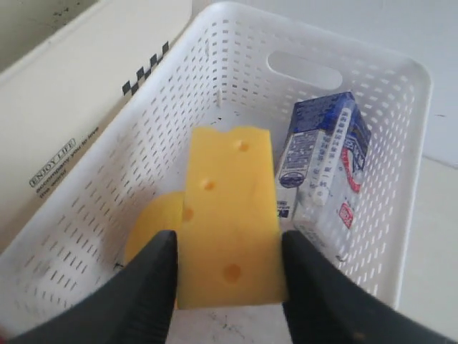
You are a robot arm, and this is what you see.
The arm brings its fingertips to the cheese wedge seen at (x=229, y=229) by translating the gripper 0.1cm left, 1.4cm up and 0.6cm back.
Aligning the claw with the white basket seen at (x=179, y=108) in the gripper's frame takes 3.2cm left and 2.1cm up.
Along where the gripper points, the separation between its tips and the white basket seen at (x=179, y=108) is 13.7cm.
